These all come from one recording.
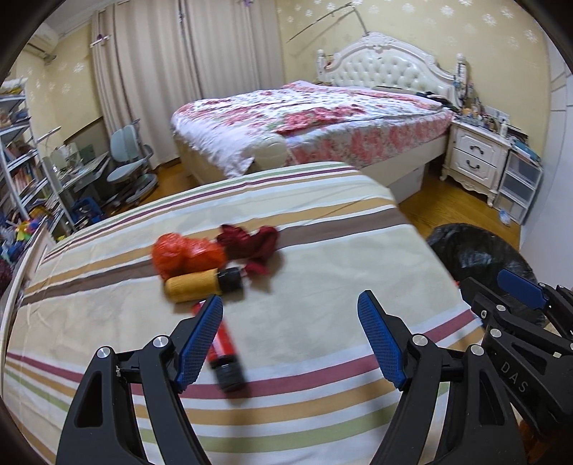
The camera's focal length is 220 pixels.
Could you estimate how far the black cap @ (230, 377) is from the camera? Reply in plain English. Close to 11.4 centimetres.
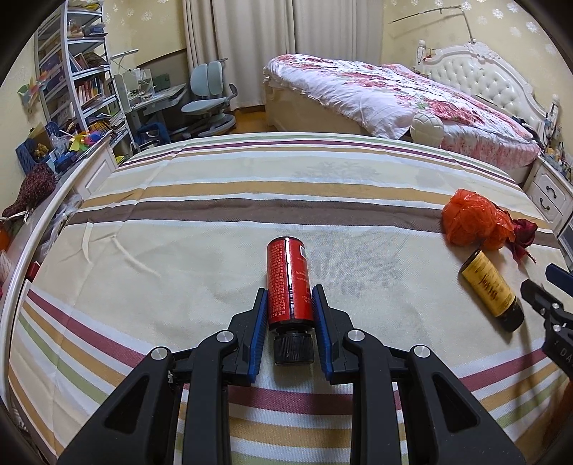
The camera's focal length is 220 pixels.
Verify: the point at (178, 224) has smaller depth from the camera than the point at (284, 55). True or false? true
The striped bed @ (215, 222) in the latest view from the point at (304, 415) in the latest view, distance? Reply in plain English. Close to 15.7 centimetres.
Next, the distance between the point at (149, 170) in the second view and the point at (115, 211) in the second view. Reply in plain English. Best guess: 9.1 centimetres.
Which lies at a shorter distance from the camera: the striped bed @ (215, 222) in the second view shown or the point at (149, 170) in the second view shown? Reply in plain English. The striped bed @ (215, 222) in the second view shown is nearer the lens.
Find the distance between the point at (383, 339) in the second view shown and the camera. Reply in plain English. The depth is 10.9 centimetres.
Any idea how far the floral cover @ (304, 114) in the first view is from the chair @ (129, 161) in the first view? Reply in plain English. My estimate is 215.8 centimetres.
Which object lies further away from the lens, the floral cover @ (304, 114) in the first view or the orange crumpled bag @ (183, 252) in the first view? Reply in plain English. The floral cover, it's more distant.
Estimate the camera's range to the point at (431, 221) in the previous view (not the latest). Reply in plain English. It's roughly 115.3 centimetres from the lens.
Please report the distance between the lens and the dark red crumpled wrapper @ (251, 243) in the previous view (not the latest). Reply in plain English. The depth is 19.3 centimetres.
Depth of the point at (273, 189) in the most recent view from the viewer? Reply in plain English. The point at (273, 189) in the most recent view sits about 20.6 centimetres away.
